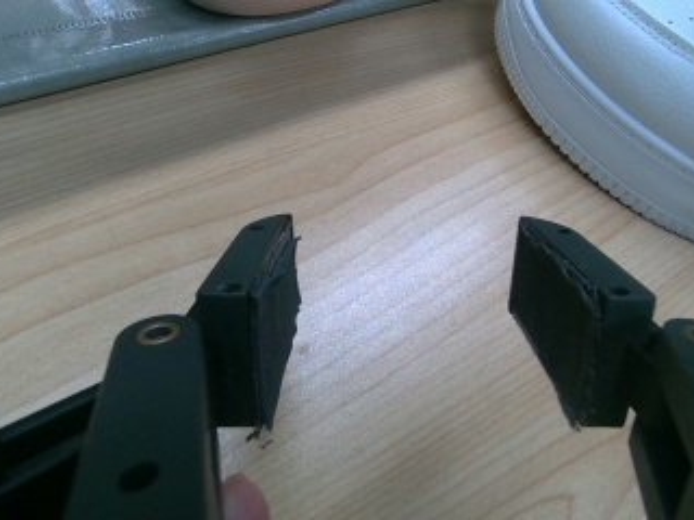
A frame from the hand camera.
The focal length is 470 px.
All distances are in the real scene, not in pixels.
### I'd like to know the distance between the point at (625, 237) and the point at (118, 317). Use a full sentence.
The distance separating the point at (625, 237) and the point at (118, 317) is roughly 7.1 inches.

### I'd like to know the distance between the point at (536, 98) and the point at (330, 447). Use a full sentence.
The distance separating the point at (536, 98) and the point at (330, 447) is roughly 6.1 inches.

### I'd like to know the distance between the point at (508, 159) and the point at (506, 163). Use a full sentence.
The distance separating the point at (508, 159) and the point at (506, 163) is roughly 0.1 inches.

